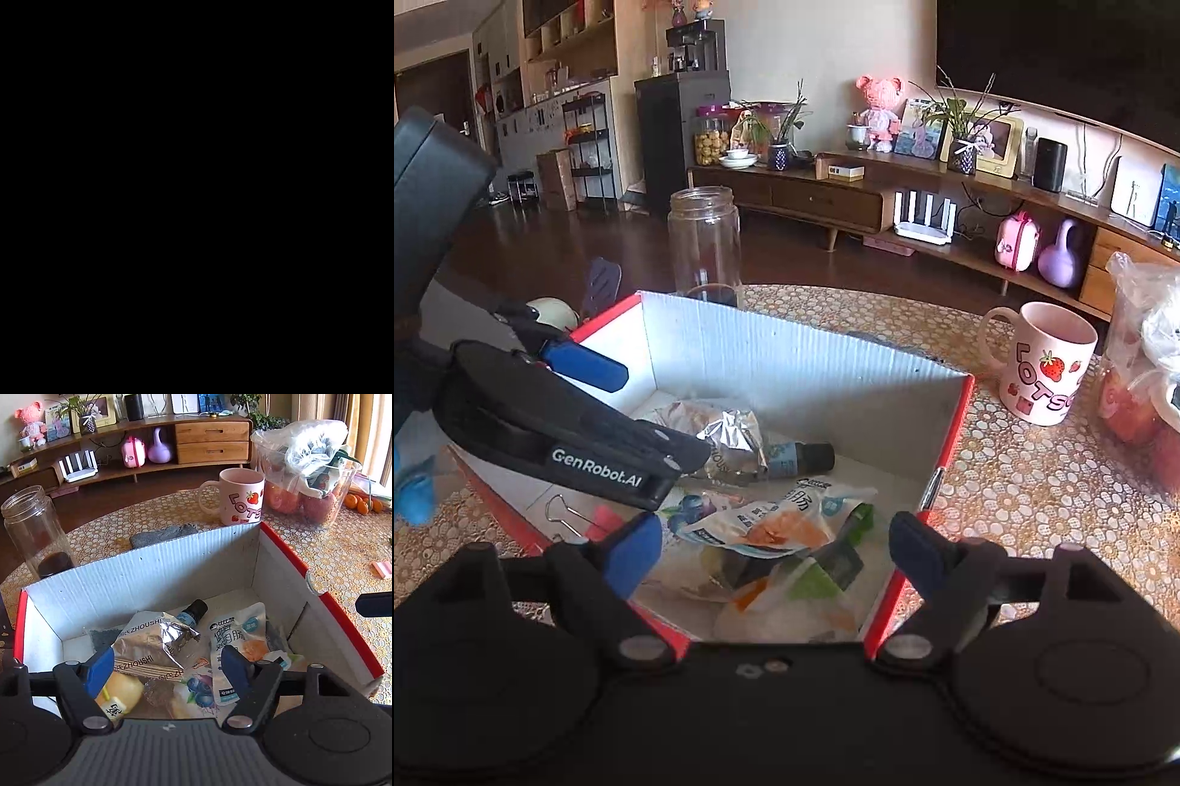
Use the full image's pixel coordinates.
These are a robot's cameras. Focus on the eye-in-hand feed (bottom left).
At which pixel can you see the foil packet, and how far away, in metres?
(151,645), 0.211 metres

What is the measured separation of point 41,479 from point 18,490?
205mm

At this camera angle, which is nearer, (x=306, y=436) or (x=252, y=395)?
(x=306, y=436)

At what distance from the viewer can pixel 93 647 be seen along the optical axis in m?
0.274

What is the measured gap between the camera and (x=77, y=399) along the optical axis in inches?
44.68

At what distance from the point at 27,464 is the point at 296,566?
5.843 ft

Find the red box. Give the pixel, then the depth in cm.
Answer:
(341, 615), 18.0 cm

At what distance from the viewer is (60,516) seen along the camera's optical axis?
1.392 meters

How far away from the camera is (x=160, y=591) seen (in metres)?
0.282

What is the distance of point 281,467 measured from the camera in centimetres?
37.2

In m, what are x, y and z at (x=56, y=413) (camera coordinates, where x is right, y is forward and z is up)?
(-0.936, 1.195, 1.271)

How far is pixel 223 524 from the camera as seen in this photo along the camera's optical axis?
17.31 inches

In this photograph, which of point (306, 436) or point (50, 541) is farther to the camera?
point (306, 436)

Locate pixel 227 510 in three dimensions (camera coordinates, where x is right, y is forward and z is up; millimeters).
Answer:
(57, 410, 138)

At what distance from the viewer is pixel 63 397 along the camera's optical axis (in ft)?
3.682

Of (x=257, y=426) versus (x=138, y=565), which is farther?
(x=257, y=426)

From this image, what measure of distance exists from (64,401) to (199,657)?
188.5 centimetres

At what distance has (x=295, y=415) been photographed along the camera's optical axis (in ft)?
4.361

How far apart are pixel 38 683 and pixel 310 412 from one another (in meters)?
1.907
